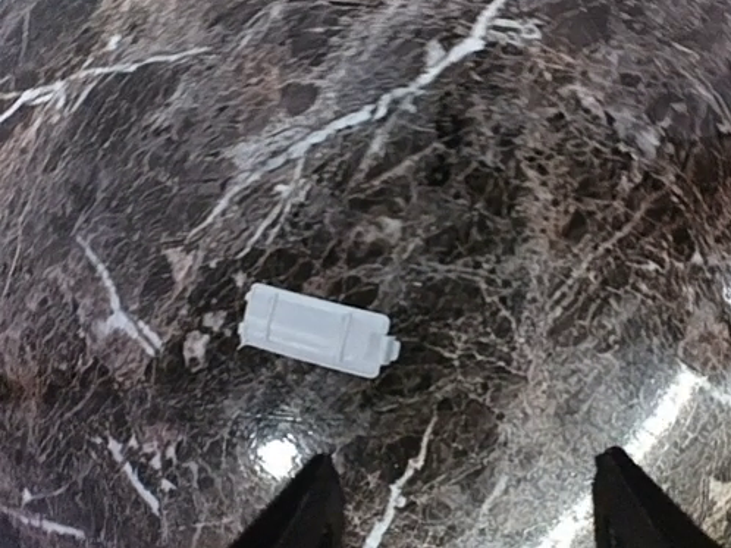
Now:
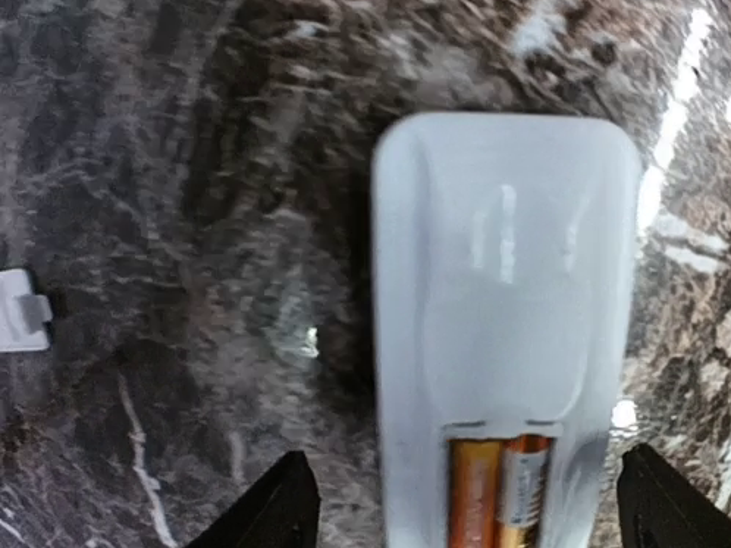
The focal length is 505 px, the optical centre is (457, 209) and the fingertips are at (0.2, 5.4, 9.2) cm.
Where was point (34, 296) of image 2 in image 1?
[387, 338]
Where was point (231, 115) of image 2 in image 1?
[598, 293]
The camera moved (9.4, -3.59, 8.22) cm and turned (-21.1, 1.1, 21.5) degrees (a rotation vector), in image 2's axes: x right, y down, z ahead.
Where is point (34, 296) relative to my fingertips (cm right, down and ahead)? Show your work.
Same point in image 1: (387, 338)
Lens distortion: too large to triangulate
Depth by eye ≈ 10.3 cm
Right of the camera ≈ -11.6 cm
Down from the camera ≈ 2.4 cm
Offset = (right, down, depth) - fingertips = (-11.6, 2.4, 10.3) - (0.2, 5.4, 9.2) = (-11.8, -3.0, 1.1) cm
Would the fingertips close on that exact spot? no
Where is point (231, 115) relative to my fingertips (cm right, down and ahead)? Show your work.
Same point in image 1: (598, 293)
Lens distortion: too large to triangulate
Depth by eye ≈ 9.9 cm
Right of the camera ≈ -4.8 cm
Down from the camera ≈ -2.0 cm
Offset = (right, down, depth) - fingertips = (-4.8, -2.0, 9.9) - (0.2, 5.4, 9.2) = (-5.0, -7.4, 0.7) cm
Would the fingertips close on that exact spot? no
